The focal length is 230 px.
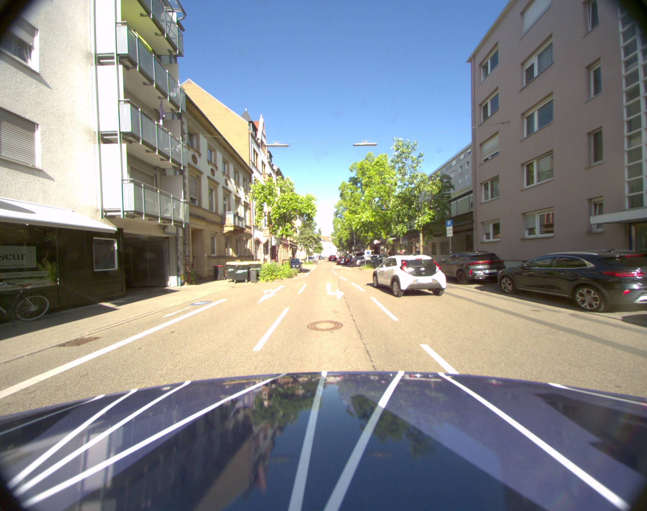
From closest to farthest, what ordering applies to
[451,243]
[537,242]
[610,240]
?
[610,240] → [537,242] → [451,243]

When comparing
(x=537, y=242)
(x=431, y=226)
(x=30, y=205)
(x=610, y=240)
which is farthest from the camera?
(x=431, y=226)

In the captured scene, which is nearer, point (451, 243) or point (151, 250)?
point (151, 250)

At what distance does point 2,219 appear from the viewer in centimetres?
488

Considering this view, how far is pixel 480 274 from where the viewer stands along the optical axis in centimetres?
1041

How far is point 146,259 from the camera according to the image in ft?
40.1

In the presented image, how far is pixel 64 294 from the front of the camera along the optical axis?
23.1ft

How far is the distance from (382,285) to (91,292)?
420 inches

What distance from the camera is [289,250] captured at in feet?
162

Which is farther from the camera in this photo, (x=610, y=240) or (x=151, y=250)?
(x=151, y=250)

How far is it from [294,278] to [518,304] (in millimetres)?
13544

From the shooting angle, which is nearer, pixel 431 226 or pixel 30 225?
pixel 30 225

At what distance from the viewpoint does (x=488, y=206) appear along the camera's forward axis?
15.4 metres

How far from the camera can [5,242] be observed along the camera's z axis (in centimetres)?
714

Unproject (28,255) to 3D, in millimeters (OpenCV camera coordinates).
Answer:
(-8142, -59, 6242)

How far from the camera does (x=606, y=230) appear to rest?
8.85 m

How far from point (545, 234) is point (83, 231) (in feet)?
68.2

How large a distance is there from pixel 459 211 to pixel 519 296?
16371 millimetres

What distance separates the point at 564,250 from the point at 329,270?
17.7 metres

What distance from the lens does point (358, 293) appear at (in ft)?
32.5

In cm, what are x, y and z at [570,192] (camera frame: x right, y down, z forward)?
(1096, -292, 1014)

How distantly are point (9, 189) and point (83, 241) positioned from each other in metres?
2.15

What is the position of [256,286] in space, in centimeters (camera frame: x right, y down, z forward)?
(-426, 174, 1420)
